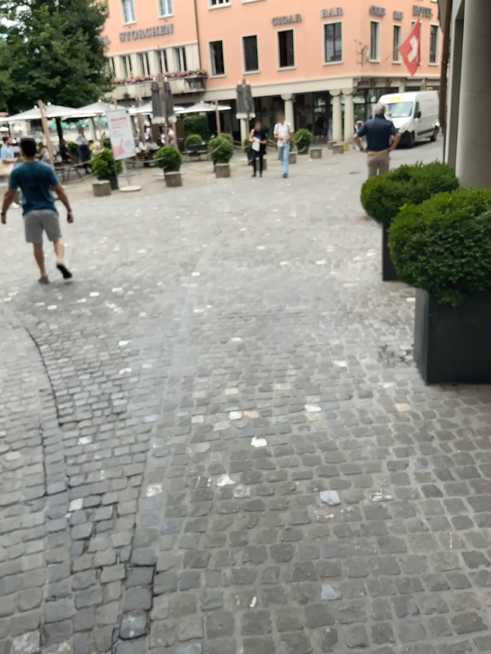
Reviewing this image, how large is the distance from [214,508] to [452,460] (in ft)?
3.79

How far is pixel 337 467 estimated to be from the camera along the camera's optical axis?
2.68 meters

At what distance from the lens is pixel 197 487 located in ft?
8.61

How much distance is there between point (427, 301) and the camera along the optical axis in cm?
326

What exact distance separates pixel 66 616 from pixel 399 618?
116 centimetres

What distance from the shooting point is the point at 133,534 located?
92.2 inches

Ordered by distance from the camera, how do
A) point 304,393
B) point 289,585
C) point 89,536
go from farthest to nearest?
point 304,393, point 89,536, point 289,585

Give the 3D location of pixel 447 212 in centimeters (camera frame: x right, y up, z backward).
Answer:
(117, 62, -317)

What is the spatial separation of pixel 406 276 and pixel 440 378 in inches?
26.3

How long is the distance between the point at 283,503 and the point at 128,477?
2.68 ft

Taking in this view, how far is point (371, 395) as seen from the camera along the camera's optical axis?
3.37 metres

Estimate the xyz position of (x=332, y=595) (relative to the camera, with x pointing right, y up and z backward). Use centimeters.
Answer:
(31, -97, -193)

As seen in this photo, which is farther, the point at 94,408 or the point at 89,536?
the point at 94,408

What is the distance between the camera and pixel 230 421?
322cm

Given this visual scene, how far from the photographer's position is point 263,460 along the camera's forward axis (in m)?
2.81

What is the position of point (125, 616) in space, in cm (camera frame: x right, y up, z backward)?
(-42, -104, -193)

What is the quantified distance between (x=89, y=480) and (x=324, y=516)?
119 cm

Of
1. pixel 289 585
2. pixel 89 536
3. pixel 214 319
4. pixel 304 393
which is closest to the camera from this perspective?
pixel 289 585

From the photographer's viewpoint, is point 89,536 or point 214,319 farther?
point 214,319

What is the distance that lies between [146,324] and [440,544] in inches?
134

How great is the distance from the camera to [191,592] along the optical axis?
200 centimetres

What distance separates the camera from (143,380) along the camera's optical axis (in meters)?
3.86

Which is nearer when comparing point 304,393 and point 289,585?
point 289,585
